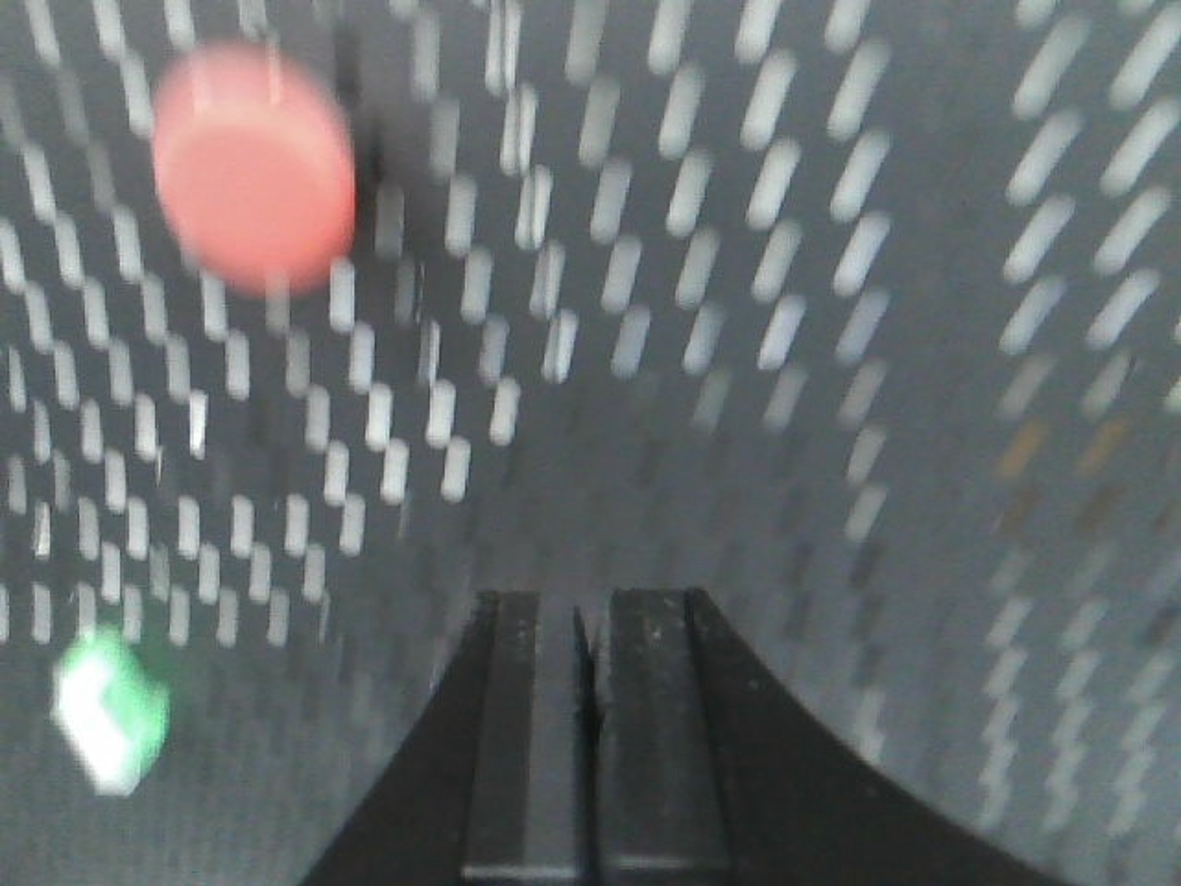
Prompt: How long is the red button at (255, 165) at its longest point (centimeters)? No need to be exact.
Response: About 5 cm.

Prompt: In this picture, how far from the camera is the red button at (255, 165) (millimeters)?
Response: Close to 171 mm.

